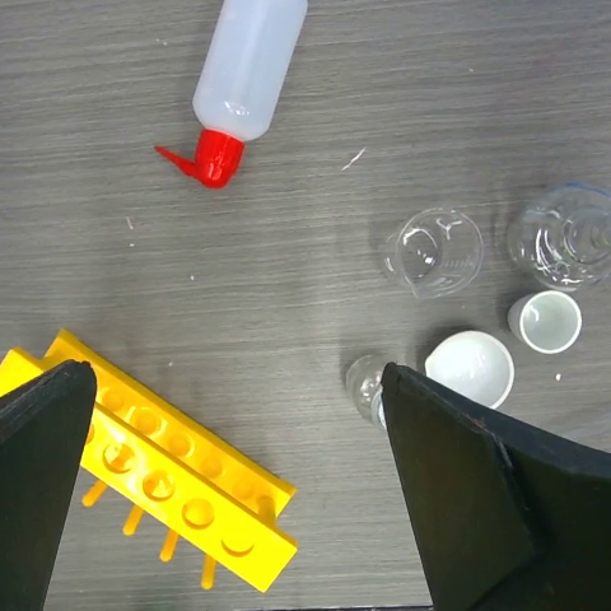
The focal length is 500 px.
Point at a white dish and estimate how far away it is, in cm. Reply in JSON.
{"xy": [471, 363], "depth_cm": 38.5}
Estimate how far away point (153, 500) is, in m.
0.326
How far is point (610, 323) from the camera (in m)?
0.395
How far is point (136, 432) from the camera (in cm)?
32.9
